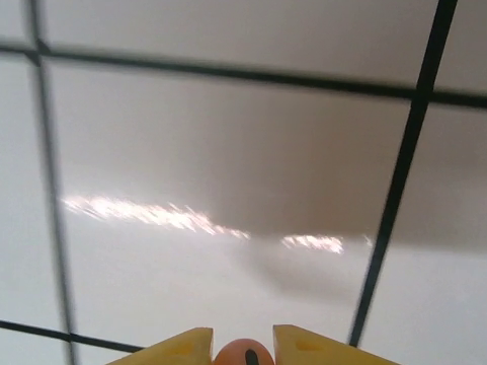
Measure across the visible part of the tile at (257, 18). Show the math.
Actual span ≈ 9.4 cm
Endpoints: (48, 18), (431, 18)
Span in pixels = 431 − 48 = 383 px
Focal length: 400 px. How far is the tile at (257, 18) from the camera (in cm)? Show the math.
Distance from the camera = focal length × actual span ÷ span in pixels = 400 × 9.4 ÷ 383 = 9.8 cm
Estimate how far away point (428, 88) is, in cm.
9.6
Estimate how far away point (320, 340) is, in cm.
8.0
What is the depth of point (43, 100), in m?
0.112
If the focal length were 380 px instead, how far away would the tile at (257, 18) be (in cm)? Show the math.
Distance from the camera = focal length × actual span ÷ span in pixels = 380 × 9.4 ÷ 383 = 9.3 cm
